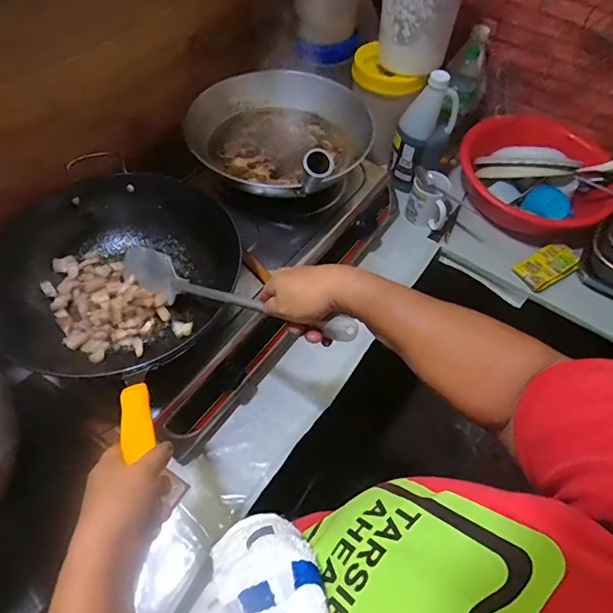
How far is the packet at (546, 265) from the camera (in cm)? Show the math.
Edges: (523, 282), (572, 249)
True span ≈ 12.9 cm
Apparent span = √((572 − 523)² + (282 − 249)²) = 59 px
Focal length ≈ 440 px
Distance = focal length × true span / apparent span = 440 × 12.9 / 59 = 96.2 cm
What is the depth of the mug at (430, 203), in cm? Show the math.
Edges: (437, 171), (420, 226)
True span ≈ 13.1 cm
Apparent span = √((437 − 420)² + (226 − 171)²) = 58 px
Distance = focal length × true span / apparent span = 440 × 13.1 / 58 = 99.4 cm
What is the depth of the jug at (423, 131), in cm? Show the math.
Edges: (453, 88), (391, 179)
True span ≈ 23.9 cm
Apparent span = √((453 − 391)² + (179 − 88)²) = 110 px
Distance = focal length × true span / apparent span = 440 × 23.9 / 110 = 95.6 cm
